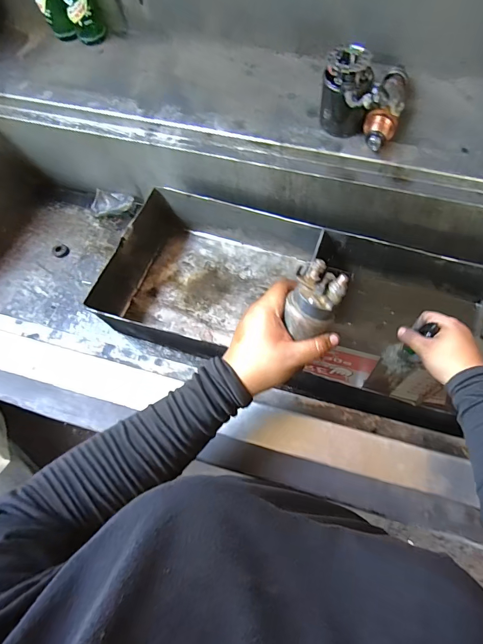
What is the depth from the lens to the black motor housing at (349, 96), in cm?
59.5
